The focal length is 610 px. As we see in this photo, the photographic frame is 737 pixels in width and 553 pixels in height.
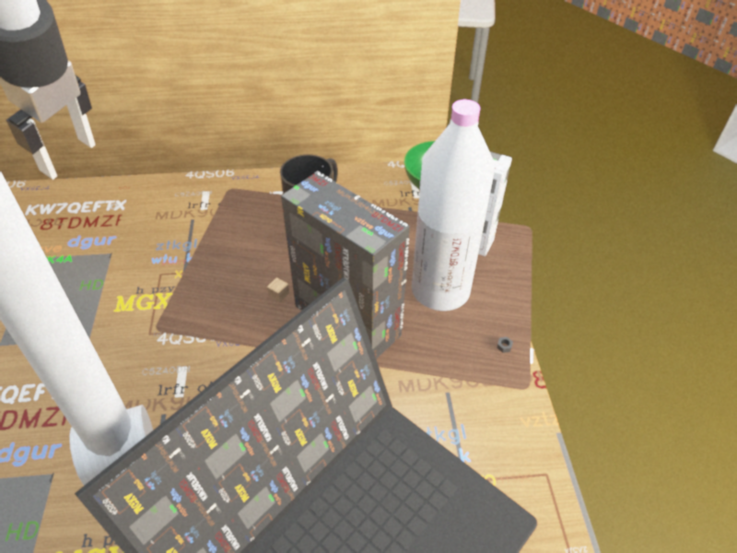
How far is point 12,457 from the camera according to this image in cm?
74.0

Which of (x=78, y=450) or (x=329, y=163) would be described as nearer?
(x=78, y=450)

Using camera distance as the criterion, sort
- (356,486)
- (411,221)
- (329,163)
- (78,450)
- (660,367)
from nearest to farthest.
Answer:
(78,450) → (356,486) → (329,163) → (411,221) → (660,367)

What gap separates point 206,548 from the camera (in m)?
0.615

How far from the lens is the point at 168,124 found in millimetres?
1326

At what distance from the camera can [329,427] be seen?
2.305ft

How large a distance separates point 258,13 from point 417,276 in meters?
0.641

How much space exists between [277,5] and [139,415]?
0.849 meters

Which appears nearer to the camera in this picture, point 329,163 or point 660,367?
point 329,163

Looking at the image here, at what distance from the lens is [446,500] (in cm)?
69.4

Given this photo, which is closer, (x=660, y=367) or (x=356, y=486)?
(x=356, y=486)

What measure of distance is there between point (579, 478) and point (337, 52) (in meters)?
1.183

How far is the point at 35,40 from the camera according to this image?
0.607 m

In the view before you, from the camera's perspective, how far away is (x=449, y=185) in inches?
28.59

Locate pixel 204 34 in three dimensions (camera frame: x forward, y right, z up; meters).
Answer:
(1.186, -0.316, 0.468)

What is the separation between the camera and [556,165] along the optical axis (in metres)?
2.423

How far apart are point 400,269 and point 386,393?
155 mm

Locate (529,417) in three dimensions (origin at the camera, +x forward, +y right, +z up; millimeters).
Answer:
(781, 205, -179)

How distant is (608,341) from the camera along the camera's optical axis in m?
1.850

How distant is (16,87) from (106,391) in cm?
35.7

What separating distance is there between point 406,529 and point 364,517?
48 mm

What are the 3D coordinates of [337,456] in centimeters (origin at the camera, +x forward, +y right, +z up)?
(72.5, -3.6, -21.3)

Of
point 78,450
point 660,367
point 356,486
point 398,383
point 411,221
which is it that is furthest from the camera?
point 660,367
